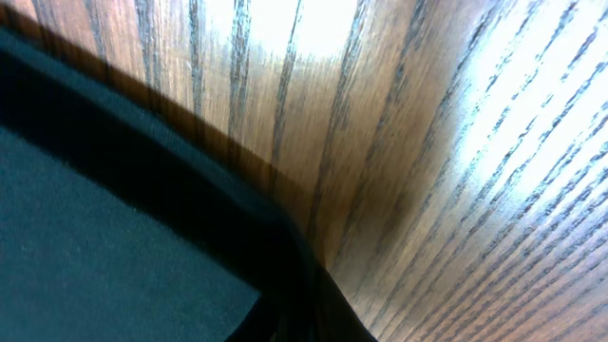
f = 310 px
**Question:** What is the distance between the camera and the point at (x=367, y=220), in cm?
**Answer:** 7.9

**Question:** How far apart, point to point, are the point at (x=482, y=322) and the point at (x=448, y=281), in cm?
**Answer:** 2.2

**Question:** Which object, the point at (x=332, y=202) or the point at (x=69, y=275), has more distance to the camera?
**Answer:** point at (x=69, y=275)

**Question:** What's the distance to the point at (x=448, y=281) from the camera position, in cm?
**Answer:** 8.6

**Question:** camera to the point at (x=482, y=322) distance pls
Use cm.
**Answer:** 9.3

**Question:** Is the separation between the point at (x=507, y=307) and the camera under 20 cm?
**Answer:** yes

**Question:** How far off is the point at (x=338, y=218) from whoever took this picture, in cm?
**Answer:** 8.1

